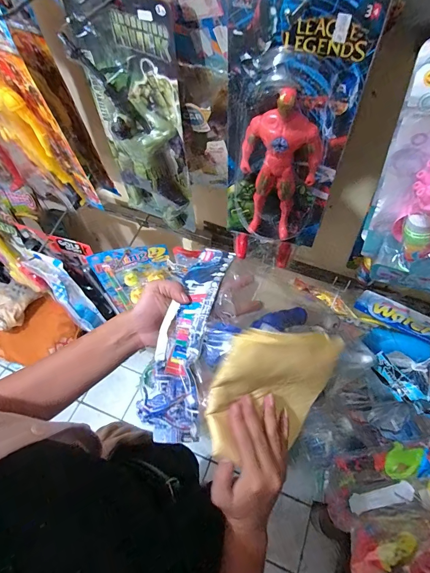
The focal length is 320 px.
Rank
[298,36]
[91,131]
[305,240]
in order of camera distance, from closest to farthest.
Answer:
[298,36] < [305,240] < [91,131]

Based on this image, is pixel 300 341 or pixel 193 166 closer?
pixel 300 341

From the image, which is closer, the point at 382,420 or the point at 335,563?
the point at 382,420

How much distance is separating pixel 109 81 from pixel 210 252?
0.26 meters

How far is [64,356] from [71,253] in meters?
0.52

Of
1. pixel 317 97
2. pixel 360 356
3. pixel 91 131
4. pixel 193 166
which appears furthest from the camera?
pixel 91 131

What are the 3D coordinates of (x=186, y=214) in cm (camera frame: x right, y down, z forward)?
(-5.5, -14.1, 62.8)

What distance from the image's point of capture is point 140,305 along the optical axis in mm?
389

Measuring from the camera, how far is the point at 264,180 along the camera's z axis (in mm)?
424

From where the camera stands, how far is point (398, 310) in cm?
69.2

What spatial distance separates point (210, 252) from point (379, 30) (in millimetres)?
285

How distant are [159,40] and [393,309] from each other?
0.66 meters

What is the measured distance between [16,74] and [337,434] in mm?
1156

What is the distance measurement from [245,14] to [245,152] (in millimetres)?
136

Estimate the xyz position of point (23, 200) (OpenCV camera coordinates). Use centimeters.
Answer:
(-53.3, -24.2, 92.3)

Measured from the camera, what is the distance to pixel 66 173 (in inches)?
23.53

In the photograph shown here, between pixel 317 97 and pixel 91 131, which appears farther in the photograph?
pixel 91 131

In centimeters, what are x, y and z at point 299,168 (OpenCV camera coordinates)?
(11.2, -15.6, 41.6)

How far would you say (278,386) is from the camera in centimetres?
38.4

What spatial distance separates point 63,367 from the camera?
0.39 m

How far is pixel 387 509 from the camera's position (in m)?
0.64

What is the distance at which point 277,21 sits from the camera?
0.30 m

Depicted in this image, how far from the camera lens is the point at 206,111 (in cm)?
43.4
